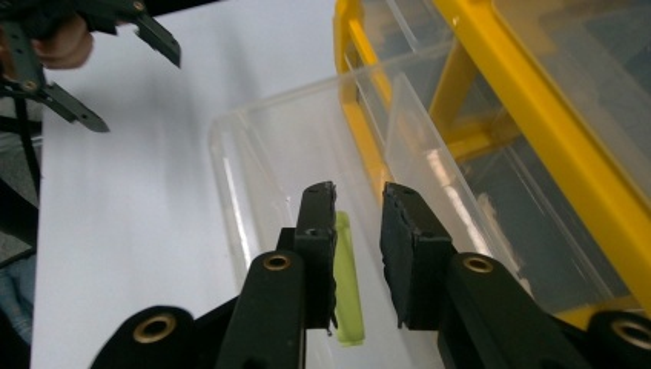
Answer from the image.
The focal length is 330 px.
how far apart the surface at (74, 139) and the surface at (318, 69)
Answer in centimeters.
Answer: approx 28.1 cm
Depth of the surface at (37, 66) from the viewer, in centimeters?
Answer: Maybe 22.6 cm.
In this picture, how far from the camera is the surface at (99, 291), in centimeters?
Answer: Depth: 29.2 cm.
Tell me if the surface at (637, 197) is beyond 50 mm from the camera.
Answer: yes
